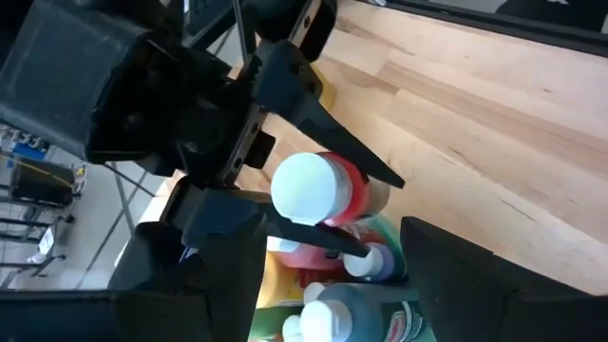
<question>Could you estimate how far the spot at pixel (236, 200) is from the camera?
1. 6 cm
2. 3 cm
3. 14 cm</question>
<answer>3</answer>
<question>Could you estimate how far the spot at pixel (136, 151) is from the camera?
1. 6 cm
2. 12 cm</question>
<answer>2</answer>
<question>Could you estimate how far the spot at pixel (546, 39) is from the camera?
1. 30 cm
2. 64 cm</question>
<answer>1</answer>
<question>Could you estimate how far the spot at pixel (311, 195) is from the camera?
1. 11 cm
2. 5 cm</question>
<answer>1</answer>
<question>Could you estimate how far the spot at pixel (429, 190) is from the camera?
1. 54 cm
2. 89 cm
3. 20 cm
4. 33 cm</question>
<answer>4</answer>
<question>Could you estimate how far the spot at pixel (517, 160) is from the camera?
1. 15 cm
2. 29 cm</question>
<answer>2</answer>
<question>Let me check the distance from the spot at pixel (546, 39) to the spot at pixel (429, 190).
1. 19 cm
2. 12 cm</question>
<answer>1</answer>
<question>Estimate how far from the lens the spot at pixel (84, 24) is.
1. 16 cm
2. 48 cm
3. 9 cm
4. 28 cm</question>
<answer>3</answer>
